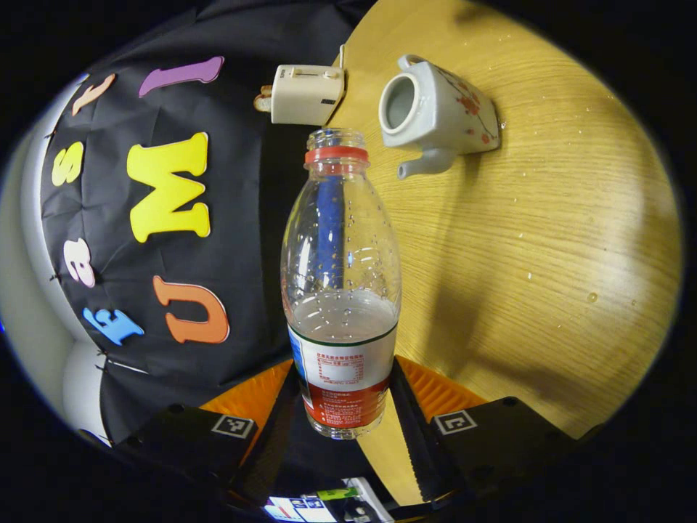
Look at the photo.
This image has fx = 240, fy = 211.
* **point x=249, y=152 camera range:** 490 mm
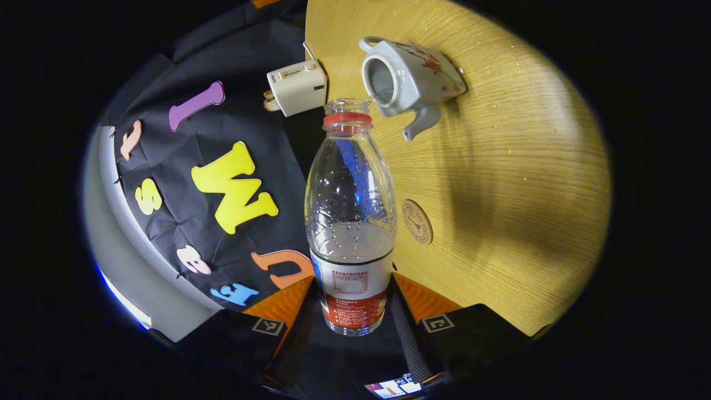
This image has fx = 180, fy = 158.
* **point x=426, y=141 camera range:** 208 mm
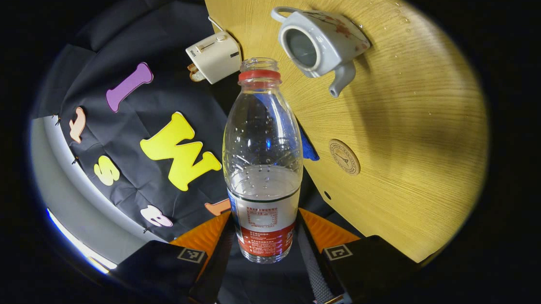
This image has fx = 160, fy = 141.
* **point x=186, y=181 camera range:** 613 mm
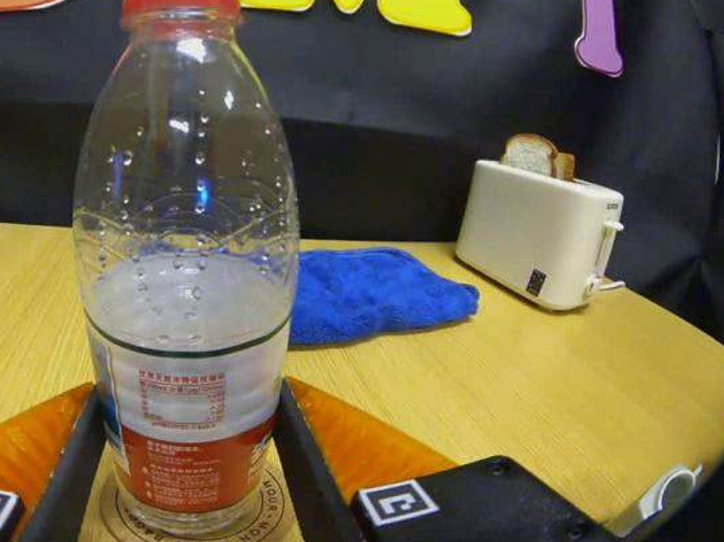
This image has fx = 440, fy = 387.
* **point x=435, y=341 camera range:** 343 mm
